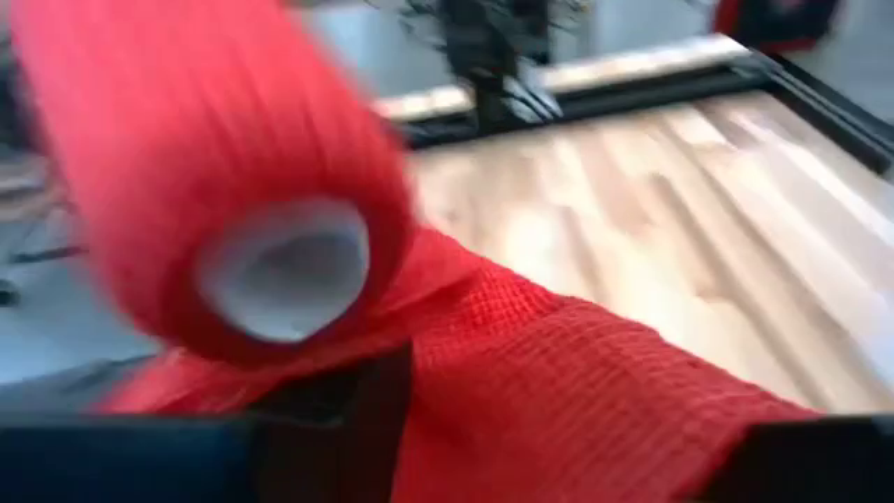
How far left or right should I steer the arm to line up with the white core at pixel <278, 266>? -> left 3.6 cm
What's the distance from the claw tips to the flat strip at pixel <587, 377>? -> 2.9 cm
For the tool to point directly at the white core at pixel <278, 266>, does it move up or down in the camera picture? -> up
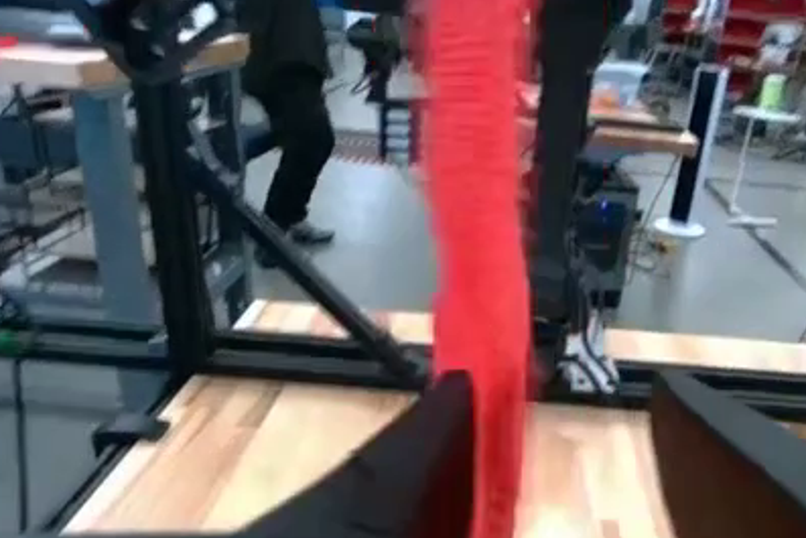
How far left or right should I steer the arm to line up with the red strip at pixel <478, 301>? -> left 1.5 cm
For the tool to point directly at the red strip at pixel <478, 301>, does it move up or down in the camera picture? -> up
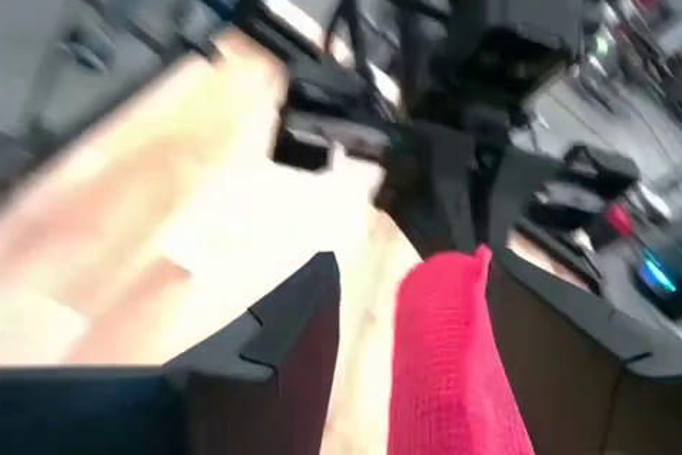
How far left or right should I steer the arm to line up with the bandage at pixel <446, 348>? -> right 1.2 cm
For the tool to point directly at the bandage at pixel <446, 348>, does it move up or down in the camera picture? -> down
